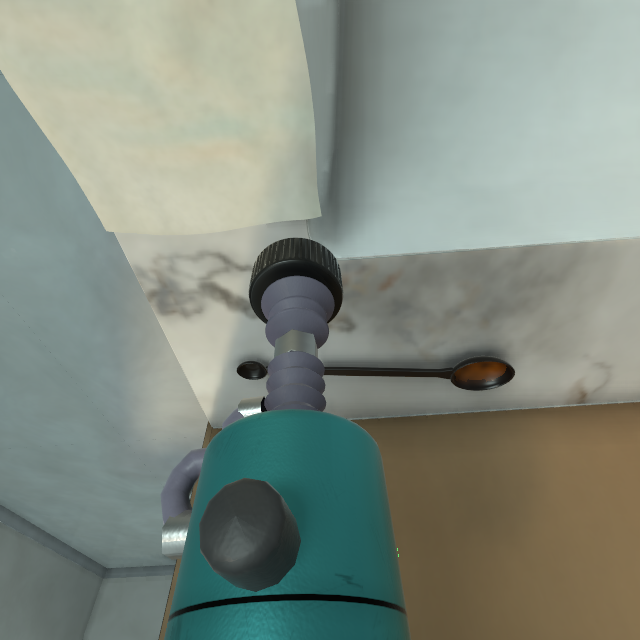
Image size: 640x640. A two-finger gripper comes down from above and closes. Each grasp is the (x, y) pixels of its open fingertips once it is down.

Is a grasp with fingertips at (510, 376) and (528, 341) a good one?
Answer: No

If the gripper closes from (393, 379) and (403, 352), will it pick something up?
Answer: Yes

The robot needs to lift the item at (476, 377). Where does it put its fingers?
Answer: [[418, 381], [425, 347]]

